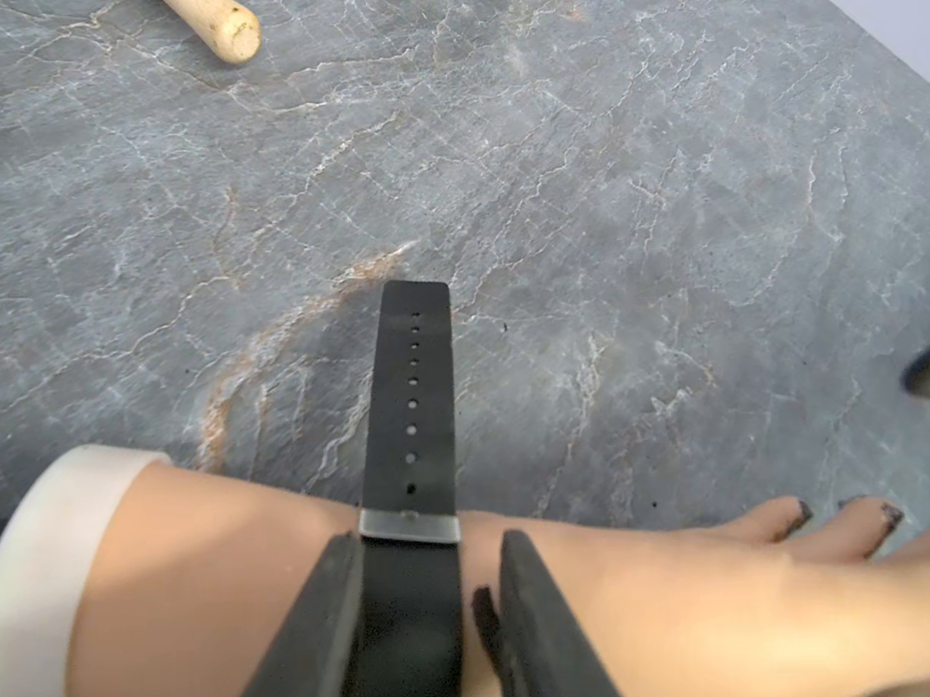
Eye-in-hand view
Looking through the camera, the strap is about 7.7 centimetres away.
